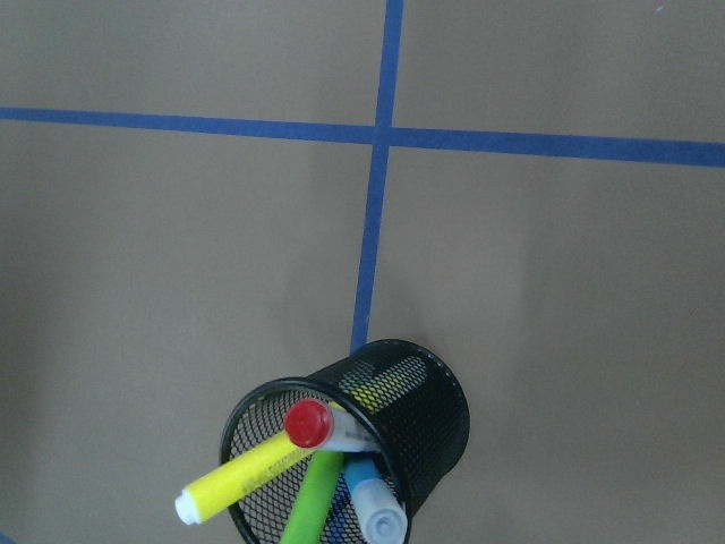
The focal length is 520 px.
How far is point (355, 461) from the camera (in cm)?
23.4
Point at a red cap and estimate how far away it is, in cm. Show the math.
Location: (308, 419)
Endpoints: (284, 423), (332, 423)
Size in pixels = 332 - 284 = 48 px
Actual size ~ 1.6 cm
Depth = focal length * actual size / size in pixels = 520 * 1.6 / 48 = 17.3 cm
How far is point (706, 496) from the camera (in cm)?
23.1
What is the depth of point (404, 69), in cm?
27.9
